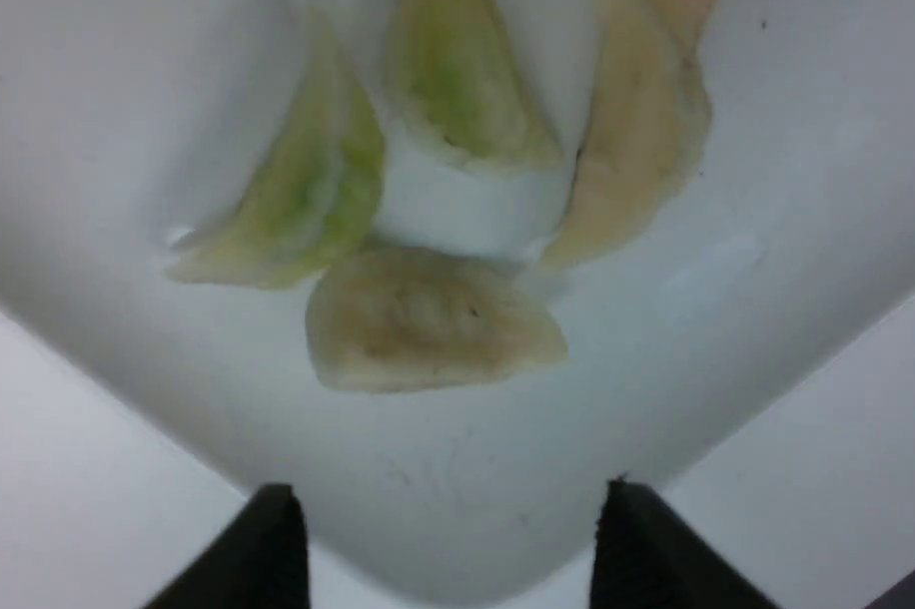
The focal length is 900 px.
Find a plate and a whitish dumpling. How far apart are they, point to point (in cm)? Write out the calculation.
Plate: at (43, 158), depth: about 16.9 cm
Whitish dumpling: at (434, 323), depth: about 18.5 cm
Gap across the image: about 7.9 cm
Depth gap = 18.5 - 16.9 = 1.6 cm
Distance = sqrt(gap across the image^2 + depth gap^2) = sqrt(7.9^2 + 1.6^2) = 8.1 cm
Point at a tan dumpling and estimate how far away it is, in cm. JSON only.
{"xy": [642, 158], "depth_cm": 18.1}
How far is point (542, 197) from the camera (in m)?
0.190
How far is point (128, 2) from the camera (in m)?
0.159
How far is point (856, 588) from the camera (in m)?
0.263
